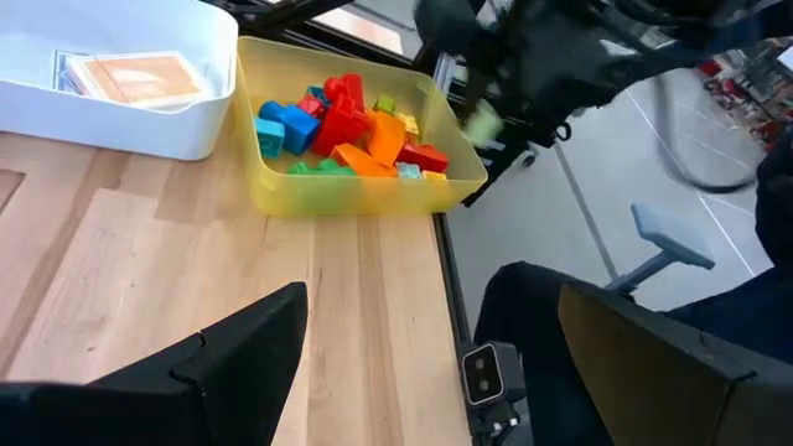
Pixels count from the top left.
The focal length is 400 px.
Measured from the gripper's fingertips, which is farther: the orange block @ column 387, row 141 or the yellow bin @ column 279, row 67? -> The yellow bin.
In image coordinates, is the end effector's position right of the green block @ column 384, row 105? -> Yep.
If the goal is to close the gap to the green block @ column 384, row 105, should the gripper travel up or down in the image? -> Up.
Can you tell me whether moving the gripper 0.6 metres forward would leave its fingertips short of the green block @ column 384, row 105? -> Nope.
